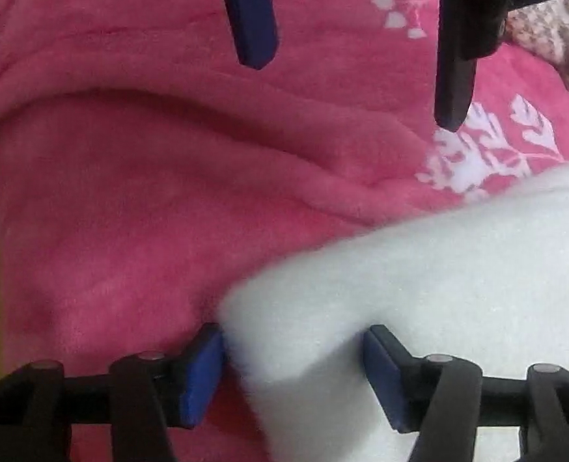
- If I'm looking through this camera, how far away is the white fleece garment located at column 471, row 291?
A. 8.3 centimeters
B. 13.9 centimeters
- B
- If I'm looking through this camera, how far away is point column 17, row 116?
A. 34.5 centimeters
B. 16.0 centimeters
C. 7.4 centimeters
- B
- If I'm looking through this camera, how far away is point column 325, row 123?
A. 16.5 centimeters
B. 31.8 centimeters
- A
